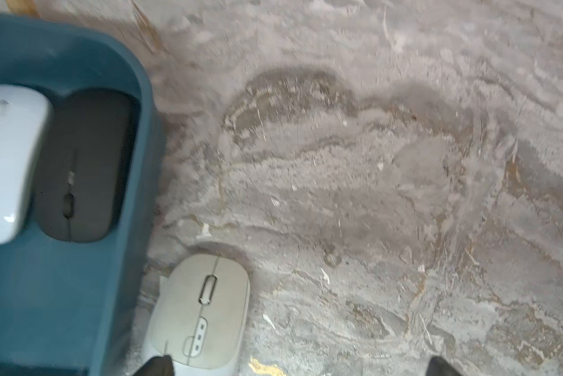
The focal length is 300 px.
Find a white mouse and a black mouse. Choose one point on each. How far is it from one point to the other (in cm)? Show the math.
White mouse: pixel (200, 309), depth ≈ 19.9 cm
Black mouse: pixel (83, 161), depth ≈ 21.8 cm
Difference in the image plane ≈ 13.0 cm
Depth difference = 21.8 - 19.9 = 1.9 cm
Distance = √(difference in the image plane² + depth difference²) = √(13.0² + 1.9²) = 13.1 cm
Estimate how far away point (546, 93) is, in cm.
29.1
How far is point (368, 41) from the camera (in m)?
0.285
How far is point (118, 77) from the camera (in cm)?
21.6
